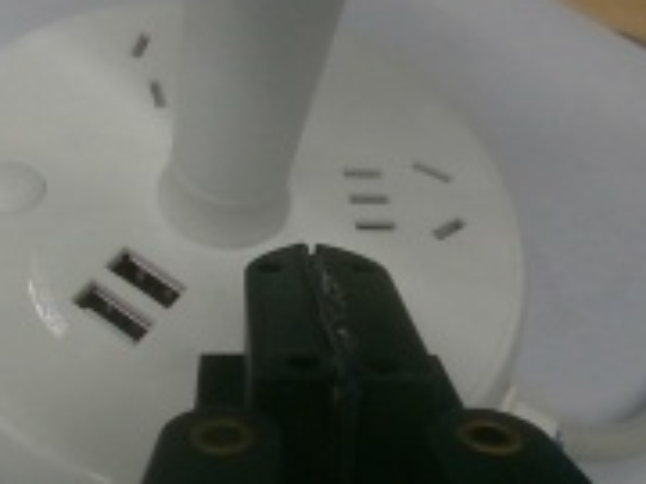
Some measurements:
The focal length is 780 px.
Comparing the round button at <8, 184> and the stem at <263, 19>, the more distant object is the round button.
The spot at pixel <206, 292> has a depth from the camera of 12.9cm.
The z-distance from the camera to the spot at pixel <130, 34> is 16.1cm.
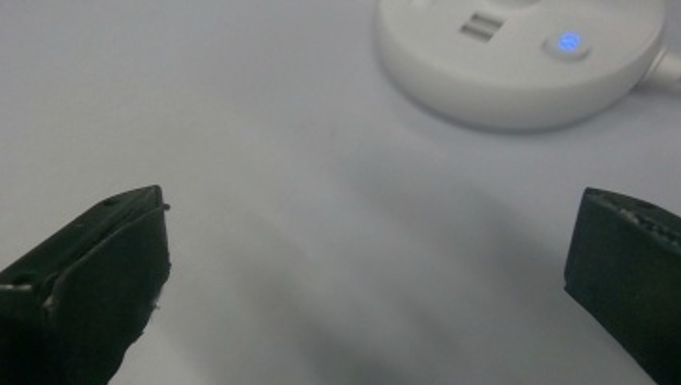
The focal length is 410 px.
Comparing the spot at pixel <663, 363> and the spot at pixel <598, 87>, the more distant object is the spot at pixel <598, 87>.
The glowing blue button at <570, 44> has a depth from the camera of 15.6cm.
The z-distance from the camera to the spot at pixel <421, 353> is 13.2cm.
